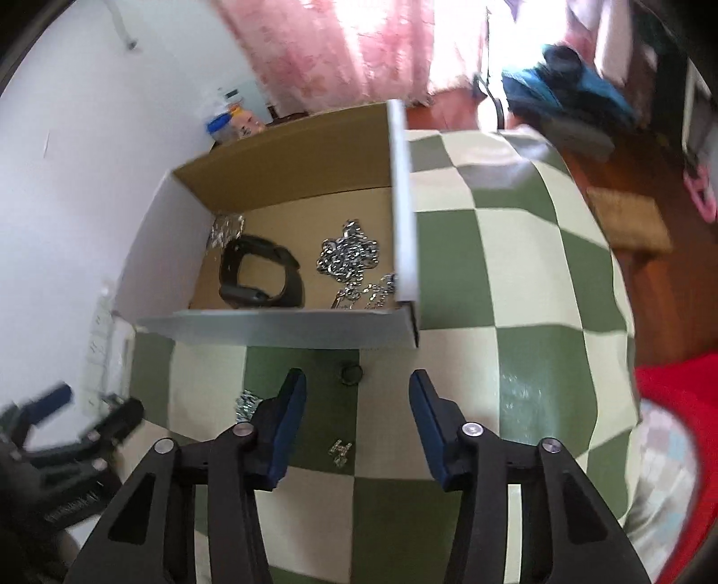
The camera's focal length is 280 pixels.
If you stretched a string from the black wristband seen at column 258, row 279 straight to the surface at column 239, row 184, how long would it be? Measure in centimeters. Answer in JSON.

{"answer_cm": 7.8}

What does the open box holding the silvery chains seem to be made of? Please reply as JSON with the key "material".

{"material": "cardboard"}

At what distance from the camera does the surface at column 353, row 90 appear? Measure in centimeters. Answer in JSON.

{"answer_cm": 89.4}

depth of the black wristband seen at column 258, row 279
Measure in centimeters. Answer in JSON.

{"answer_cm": 18.1}

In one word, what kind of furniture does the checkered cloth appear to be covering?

Table

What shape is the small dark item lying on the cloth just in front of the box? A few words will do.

A small round ring

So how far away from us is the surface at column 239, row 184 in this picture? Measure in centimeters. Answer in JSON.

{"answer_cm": 18.4}

